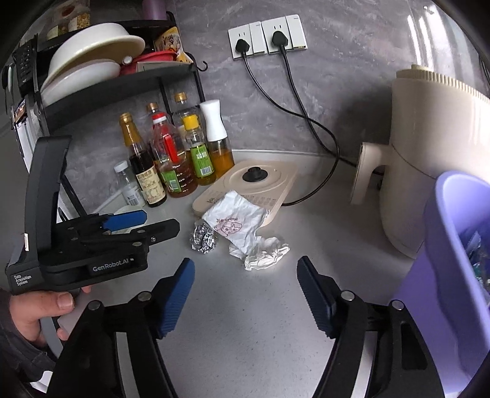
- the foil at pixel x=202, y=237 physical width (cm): 4.1
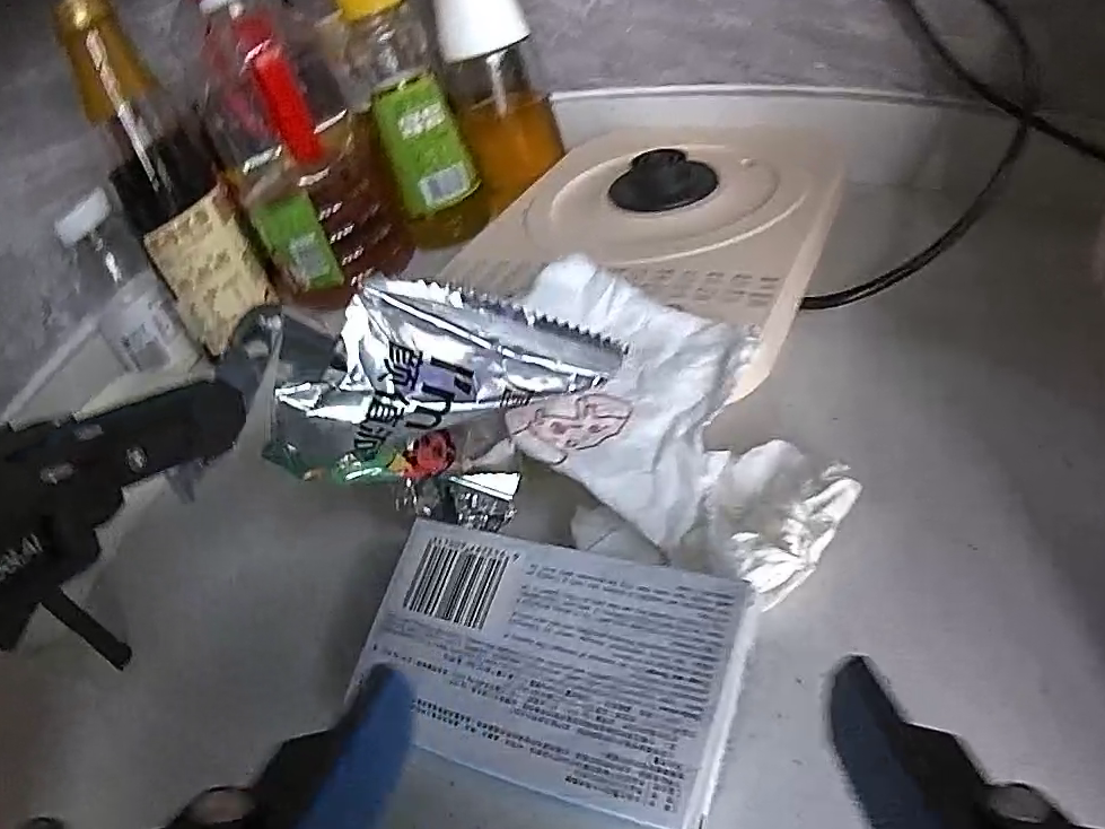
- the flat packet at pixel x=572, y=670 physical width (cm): 6.3
